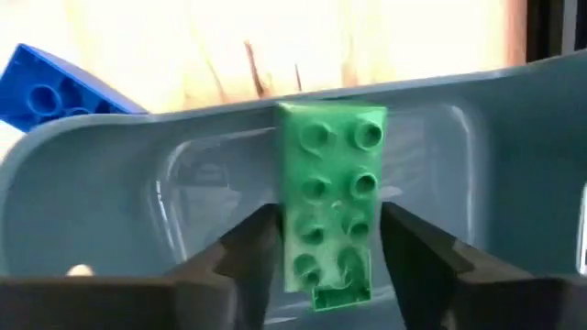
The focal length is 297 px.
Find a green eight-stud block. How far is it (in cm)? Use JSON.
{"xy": [332, 199], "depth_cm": 9.6}
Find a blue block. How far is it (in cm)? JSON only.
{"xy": [54, 89], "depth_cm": 11.8}
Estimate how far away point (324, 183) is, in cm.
9.3
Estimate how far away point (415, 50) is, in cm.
15.2
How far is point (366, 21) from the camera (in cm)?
14.6
